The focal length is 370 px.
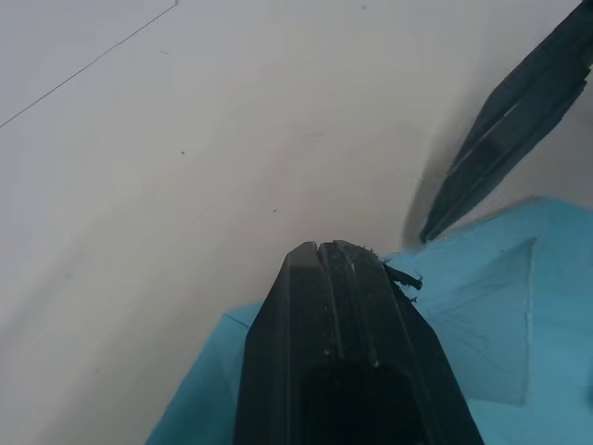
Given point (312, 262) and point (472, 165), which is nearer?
point (312, 262)

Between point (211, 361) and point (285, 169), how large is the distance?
0.064 m

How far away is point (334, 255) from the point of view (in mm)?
76

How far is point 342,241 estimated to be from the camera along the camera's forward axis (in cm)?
9.7

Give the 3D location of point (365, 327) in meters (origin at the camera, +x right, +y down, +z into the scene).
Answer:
(0.011, 0.017, 0.060)

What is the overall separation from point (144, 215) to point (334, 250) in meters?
0.069

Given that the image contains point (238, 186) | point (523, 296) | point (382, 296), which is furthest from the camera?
point (238, 186)

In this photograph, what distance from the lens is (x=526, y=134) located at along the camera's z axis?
10.0 centimetres

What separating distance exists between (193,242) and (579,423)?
0.102 meters

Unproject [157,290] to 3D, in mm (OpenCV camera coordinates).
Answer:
(-38, 19, 100)

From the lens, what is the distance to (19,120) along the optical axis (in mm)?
145

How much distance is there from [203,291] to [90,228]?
4.6 centimetres

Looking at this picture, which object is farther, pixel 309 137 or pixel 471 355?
pixel 309 137

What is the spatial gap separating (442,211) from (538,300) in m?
0.032

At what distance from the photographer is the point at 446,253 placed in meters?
0.097

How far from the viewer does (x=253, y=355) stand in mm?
62

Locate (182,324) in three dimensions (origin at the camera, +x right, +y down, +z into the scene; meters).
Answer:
(-0.029, 0.026, 0.093)

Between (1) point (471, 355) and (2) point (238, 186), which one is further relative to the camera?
(2) point (238, 186)

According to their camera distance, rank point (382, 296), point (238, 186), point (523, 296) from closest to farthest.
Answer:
1. point (382, 296)
2. point (523, 296)
3. point (238, 186)

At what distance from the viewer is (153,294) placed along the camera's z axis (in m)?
0.100

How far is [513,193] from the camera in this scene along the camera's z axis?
0.355ft

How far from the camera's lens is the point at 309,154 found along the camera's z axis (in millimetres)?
125

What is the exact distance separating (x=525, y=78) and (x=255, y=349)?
10.2cm
